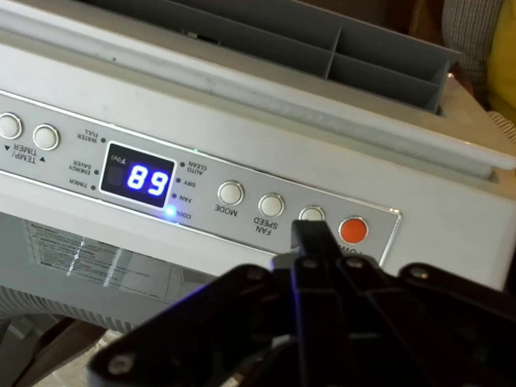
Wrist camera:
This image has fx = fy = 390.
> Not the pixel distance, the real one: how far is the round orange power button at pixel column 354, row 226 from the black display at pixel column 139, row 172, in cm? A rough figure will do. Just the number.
13
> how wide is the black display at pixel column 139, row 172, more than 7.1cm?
no
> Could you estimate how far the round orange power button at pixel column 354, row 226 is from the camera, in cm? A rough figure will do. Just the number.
24
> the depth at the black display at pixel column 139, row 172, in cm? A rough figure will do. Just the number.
24
